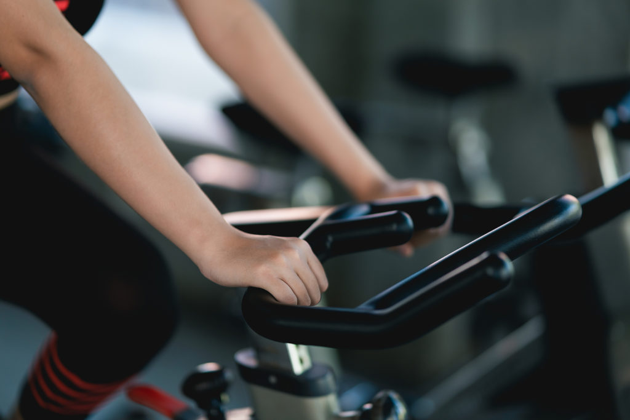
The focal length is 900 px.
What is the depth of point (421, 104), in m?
2.038
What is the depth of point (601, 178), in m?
0.990
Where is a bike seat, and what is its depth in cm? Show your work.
Location: (451, 74)
Endpoints: (395, 70), (516, 77)
Size in pixels = √((516 − 395)² + (77 − 70)²) = 121 px
Real size ≈ 24.0 cm
Depth = focal length × real size ÷ size in pixels = 900 × 24.0 ÷ 121 = 178.5 cm
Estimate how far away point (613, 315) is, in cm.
100.3
